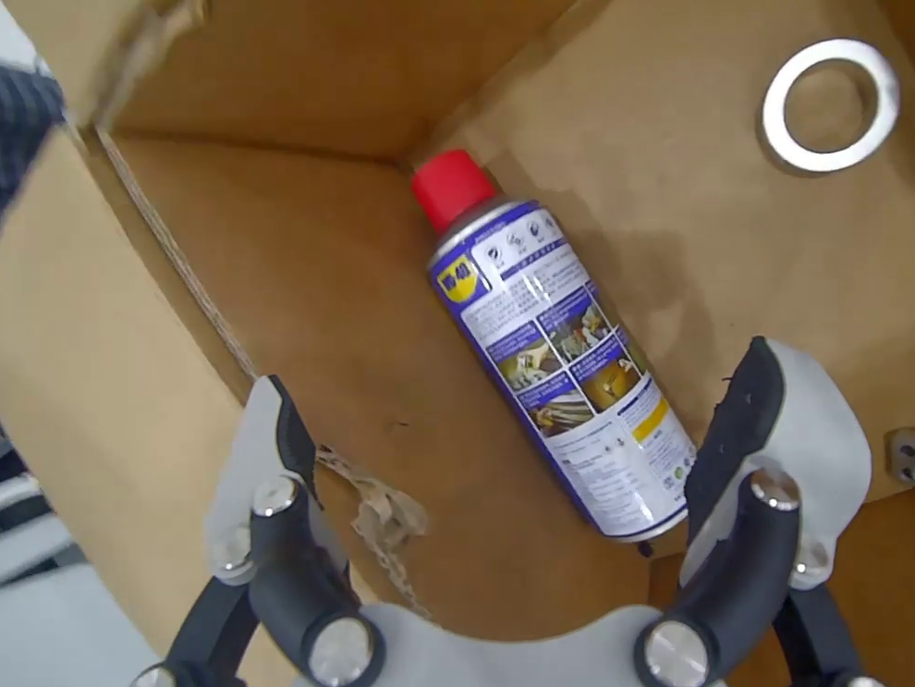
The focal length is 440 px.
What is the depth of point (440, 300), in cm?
21.6
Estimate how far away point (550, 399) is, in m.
0.20
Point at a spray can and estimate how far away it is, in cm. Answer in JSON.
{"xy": [507, 274], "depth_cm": 18.4}
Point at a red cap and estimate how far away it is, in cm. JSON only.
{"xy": [450, 182], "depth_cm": 19.5}
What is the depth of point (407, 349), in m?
0.18
